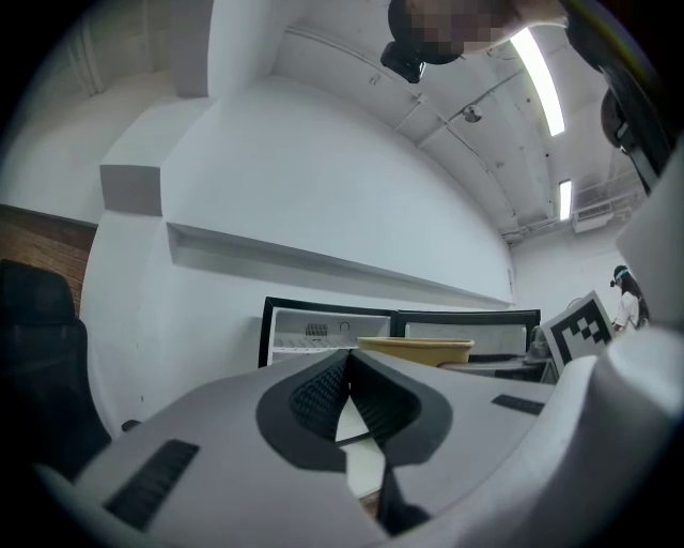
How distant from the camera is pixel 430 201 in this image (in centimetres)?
122.0

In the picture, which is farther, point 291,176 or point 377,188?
point 377,188

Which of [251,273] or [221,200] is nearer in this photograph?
[221,200]

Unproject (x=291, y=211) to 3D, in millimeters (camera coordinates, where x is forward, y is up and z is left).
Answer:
(688, 279, 240)

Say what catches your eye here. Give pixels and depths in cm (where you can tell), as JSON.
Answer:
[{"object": "container", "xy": [416, 349]}, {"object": "fridge", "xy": [322, 333], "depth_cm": 61.5}]

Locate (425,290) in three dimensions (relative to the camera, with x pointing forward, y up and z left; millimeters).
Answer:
(1316, -157, -714)

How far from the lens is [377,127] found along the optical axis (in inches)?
42.49

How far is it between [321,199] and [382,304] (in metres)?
0.756

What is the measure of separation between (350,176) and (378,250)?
0.476 m

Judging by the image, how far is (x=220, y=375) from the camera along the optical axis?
0.581 m

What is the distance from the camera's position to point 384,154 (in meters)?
1.044

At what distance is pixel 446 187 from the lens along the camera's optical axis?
1.421 meters

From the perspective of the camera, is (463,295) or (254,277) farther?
(463,295)

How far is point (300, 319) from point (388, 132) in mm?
1619

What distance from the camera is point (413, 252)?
1026 millimetres

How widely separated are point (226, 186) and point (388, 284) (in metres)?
1.095

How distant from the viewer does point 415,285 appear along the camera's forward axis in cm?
125.1

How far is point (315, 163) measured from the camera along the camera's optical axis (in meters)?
0.776
